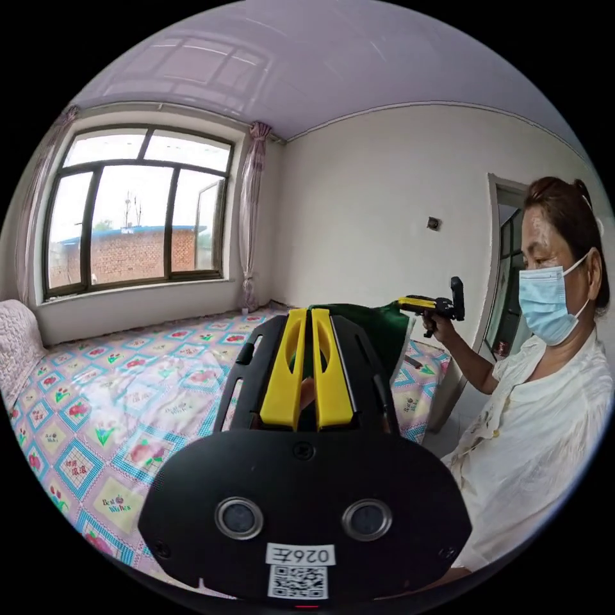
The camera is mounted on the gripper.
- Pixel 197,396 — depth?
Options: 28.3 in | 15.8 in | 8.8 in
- 28.3 in
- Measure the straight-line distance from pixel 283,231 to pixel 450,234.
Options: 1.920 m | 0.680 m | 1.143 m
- 1.920 m
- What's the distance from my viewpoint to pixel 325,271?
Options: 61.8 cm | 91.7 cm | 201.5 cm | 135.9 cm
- 201.5 cm
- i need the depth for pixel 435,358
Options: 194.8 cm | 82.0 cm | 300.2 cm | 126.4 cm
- 126.4 cm
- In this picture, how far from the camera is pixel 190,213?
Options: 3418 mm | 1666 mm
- 1666 mm
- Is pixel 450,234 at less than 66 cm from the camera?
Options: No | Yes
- No
